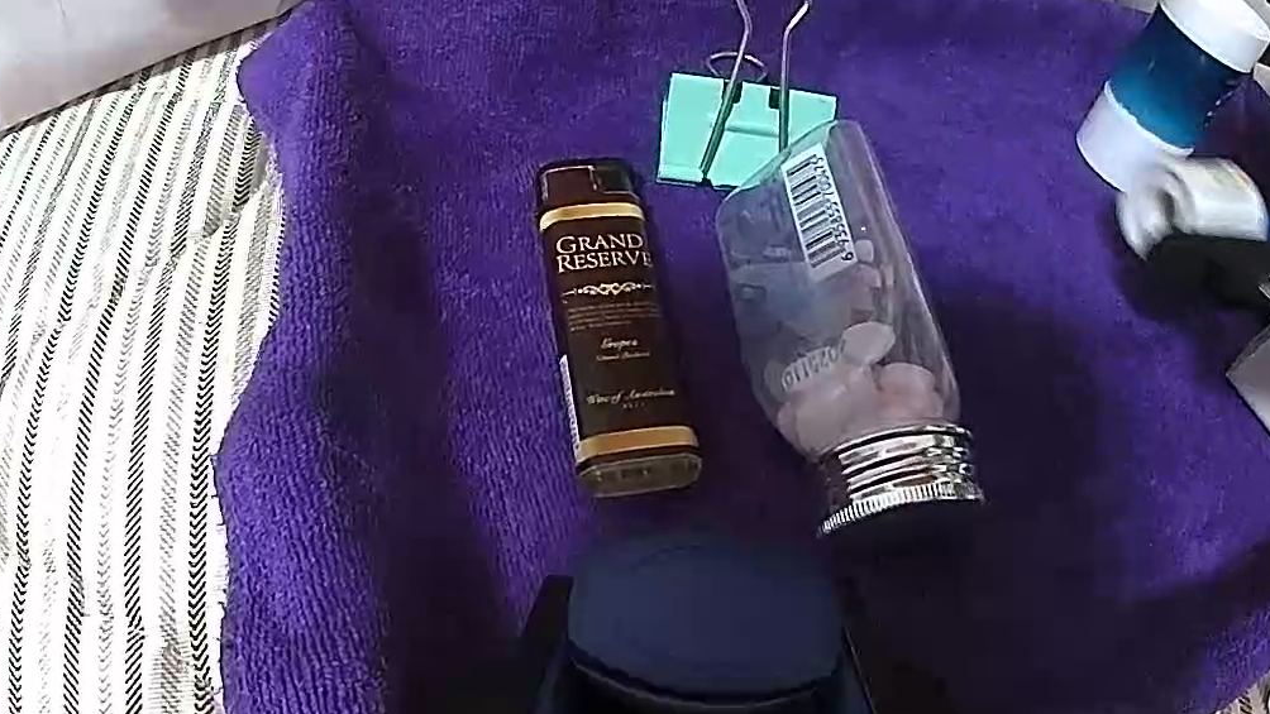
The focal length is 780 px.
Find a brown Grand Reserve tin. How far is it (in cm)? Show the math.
Location: (616, 329)
Edge pixels: (555, 337), (666, 318)
Apparent span = √((666 - 555)² + (337 - 318)²) = 113 px
True span ≈ 2.1 cm
Depth = focal length × true span / apparent span = 780 × 2.1 / 113 = 14.5 cm
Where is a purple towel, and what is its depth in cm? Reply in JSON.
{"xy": [407, 335], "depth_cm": 13.6}
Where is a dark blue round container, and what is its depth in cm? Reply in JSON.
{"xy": [698, 626], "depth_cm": 9.0}
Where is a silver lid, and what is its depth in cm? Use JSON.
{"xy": [900, 479], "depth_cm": 11.9}
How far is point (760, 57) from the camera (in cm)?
20.4
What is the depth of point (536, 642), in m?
0.094
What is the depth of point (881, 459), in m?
0.121
